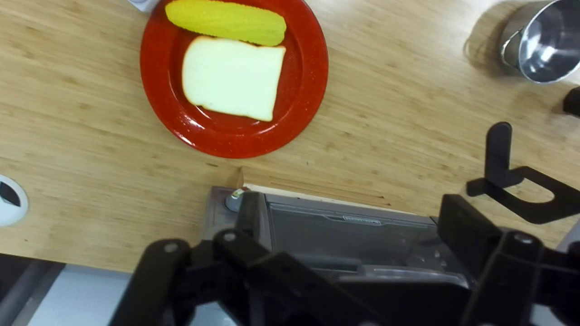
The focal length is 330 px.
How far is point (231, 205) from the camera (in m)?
0.421
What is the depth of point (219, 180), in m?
0.544
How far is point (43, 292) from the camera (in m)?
0.622
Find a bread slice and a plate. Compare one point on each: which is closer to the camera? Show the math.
Bread slice: pixel (232, 68), depth ≈ 45.5 cm
Plate: pixel (228, 136), depth ≈ 50.3 cm
Compare the depths: 45.5 < 50.3
Closer to the camera: bread slice
